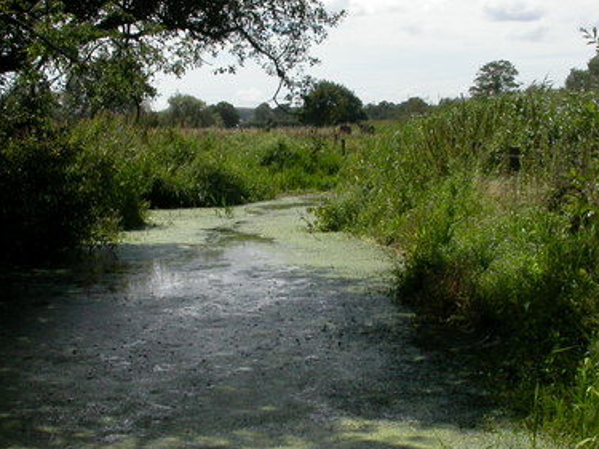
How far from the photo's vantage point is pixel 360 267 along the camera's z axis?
789 cm

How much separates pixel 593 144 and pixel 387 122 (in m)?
6.17

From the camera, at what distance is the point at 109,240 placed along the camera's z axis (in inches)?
347

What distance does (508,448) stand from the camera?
11.7 feet

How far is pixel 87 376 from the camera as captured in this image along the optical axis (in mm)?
4583

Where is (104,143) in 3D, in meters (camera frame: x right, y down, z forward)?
(-2.37, -0.99, 10.63)

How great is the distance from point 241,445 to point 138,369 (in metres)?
1.26

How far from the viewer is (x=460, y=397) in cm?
430

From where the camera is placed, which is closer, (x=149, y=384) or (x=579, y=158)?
(x=149, y=384)

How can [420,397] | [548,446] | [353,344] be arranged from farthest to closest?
[353,344] → [420,397] → [548,446]

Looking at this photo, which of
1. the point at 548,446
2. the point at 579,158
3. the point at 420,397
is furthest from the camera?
the point at 579,158

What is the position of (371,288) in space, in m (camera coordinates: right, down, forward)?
(0.58, 0.51, 6.94)

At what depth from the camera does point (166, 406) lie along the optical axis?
4109mm

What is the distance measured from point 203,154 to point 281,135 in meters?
5.66

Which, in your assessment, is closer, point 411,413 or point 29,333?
point 411,413

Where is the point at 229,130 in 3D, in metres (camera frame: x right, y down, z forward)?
(-1.74, -2.34, 21.57)

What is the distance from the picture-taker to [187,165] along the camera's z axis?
572 inches

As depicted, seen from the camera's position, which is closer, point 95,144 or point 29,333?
point 29,333

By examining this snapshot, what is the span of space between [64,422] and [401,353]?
2.06 metres

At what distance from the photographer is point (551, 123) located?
761 centimetres

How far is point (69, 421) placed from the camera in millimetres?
3896

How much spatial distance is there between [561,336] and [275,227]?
261 inches

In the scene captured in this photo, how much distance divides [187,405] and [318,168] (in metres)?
14.6
